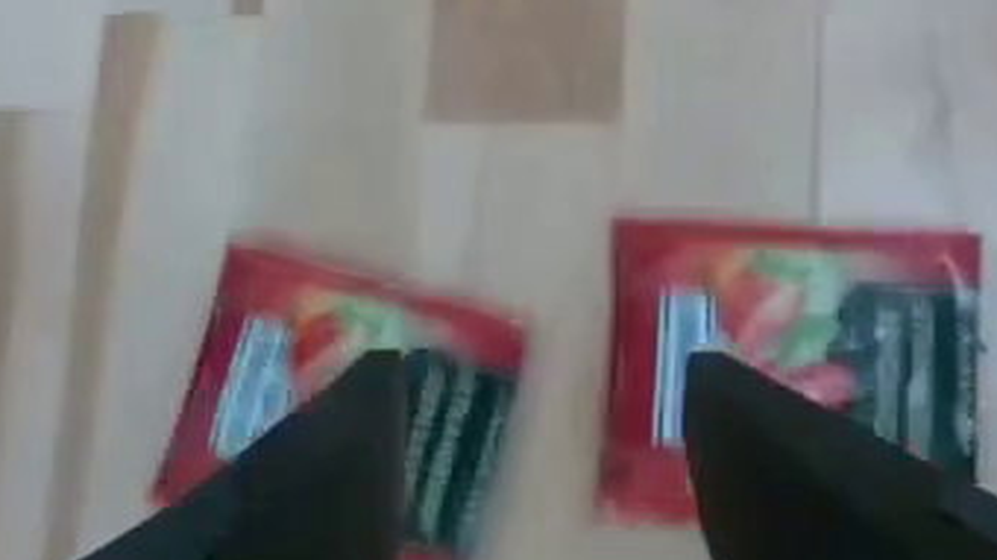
How far away along the pointing direction is the red tea sachet at (840, 306) from the gripper fingertips? Answer in centimetres. 8.6
To grab the red tea sachet at (840, 306), do I steer left or right? right
